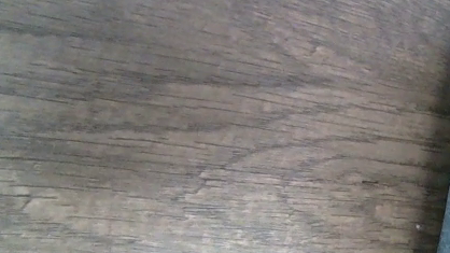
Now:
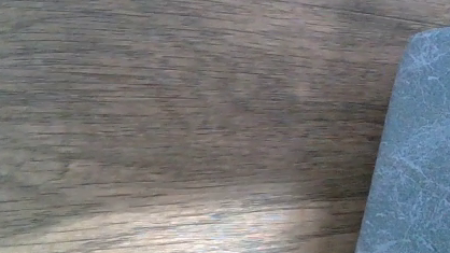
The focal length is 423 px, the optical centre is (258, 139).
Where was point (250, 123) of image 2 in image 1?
[427, 51]
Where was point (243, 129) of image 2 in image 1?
[423, 54]
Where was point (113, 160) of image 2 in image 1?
[343, 53]
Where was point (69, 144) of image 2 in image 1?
[318, 34]
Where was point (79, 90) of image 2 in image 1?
out of view
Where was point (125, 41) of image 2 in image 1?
out of view
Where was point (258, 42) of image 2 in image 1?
out of view
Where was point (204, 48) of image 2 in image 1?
out of view
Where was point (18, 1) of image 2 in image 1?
out of view
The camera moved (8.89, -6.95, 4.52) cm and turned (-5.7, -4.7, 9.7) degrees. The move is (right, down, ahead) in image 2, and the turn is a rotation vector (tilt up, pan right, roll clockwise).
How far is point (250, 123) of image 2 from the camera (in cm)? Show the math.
Match in image 1: (427, 51)
Lens distortion: small
Corrected for the turn = (427, 51) rotated by (5.7, 4.7, -9.7) degrees = (452, -30)
Shift in x = 452 - 250 = 202 px
Pixels from centre = 452 - 258 = 194 px
Depth = (focal length * move right - pixels from centre * move ahead) / shift = (423 * 8.89 - 194 * 4.52) / 202 = (3760.47 - 876.88) / 202 = 2883.59 / 202 = 14.3 cm
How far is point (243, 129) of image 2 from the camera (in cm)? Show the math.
Match in image 1: (423, 54)
Lens distortion: small
Corrected for the turn = (423, 54) rotated by (5.7, 4.7, -9.7) degrees = (448, -26)
Shift in x = 448 - 243 = 205 px
Pixels from centre = 448 - 258 = 190 px
Depth = (focal length * move right - pixels from centre * move ahead) / shift = (423 * 8.89 - 190 * 4.52) / 205 = (3760.47 - 858.8) / 205 = 2901.67 / 205 = 14.2 cm
